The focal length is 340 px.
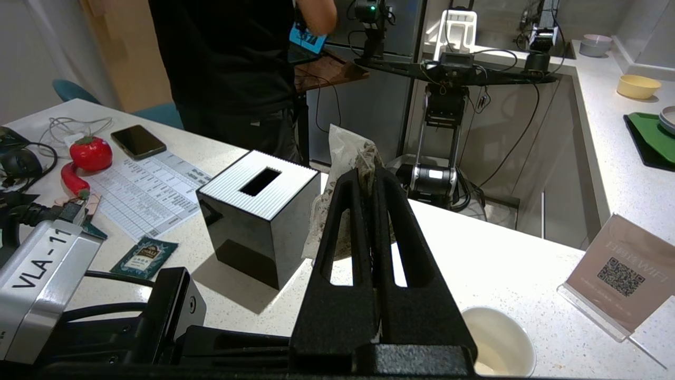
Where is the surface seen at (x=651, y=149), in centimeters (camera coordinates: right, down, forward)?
(80.4, -11.8, 83.4)

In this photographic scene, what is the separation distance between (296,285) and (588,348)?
1.408 ft

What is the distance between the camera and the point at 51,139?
2.939 feet

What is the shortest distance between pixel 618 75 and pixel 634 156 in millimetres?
673

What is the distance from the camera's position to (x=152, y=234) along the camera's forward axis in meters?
0.63

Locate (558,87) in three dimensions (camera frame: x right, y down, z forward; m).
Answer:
(0.927, -0.449, 1.368)

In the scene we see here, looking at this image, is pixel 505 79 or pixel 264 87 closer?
pixel 264 87

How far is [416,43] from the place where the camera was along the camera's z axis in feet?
5.02

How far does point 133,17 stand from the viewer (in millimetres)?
1737

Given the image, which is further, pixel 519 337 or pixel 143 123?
pixel 143 123

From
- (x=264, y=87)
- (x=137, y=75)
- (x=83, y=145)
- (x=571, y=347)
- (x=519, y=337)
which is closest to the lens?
(x=519, y=337)

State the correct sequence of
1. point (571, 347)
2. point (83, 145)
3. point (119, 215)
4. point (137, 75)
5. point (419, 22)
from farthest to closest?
point (137, 75)
point (419, 22)
point (83, 145)
point (119, 215)
point (571, 347)

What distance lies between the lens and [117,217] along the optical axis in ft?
2.19

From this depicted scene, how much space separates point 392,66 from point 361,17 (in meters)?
0.28

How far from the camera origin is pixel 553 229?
41.82 inches

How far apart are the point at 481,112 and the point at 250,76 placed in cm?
111.5

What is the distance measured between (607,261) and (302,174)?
0.46 meters

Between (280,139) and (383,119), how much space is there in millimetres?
852

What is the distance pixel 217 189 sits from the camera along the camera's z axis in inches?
19.21

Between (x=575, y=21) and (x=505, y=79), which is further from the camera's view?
(x=575, y=21)

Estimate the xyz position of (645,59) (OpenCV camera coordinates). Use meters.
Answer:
(1.161, -0.508, 1.223)

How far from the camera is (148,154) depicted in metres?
0.83

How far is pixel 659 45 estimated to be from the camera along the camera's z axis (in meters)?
1.19
